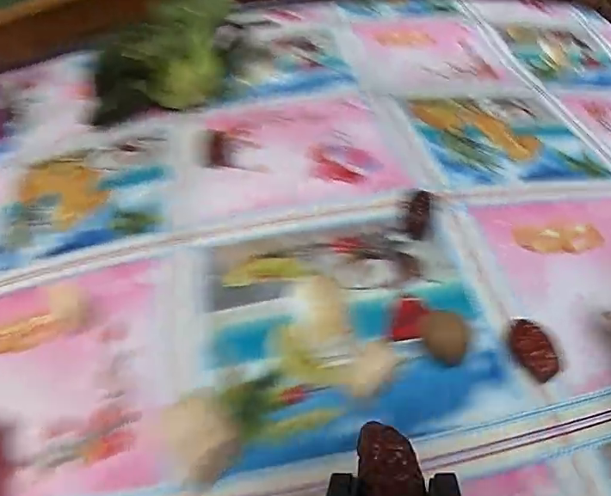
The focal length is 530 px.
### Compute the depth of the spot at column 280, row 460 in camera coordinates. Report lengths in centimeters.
approximately 18.2 cm

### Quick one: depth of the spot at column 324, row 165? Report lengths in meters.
approximately 0.325 m

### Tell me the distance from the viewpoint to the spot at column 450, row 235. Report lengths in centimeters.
approximately 26.9 cm

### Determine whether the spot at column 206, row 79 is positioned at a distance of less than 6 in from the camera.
no

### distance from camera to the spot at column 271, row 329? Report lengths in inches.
approximately 9.1 in

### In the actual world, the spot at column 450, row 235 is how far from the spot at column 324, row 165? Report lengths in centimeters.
approximately 9.5 cm

